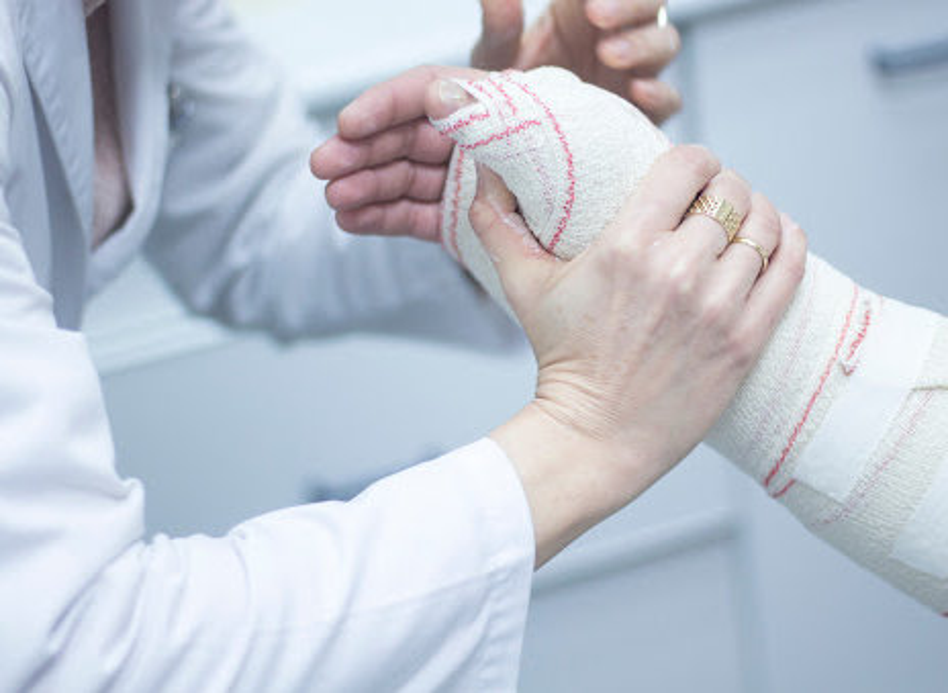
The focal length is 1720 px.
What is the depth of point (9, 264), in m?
0.580
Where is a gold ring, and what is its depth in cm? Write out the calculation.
Position in the image: (718, 213)
Opposite edges: (695, 201), (740, 225)
Apparent span = sqrt((740 - 695)**2 + (225 - 201)**2) = 51 px
Actual span ~ 1.9 cm
Depth = focal length * actual span / apparent span = 1720 * 1.9 / 51 = 64.1 cm
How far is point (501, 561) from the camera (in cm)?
61.9
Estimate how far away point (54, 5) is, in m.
0.693
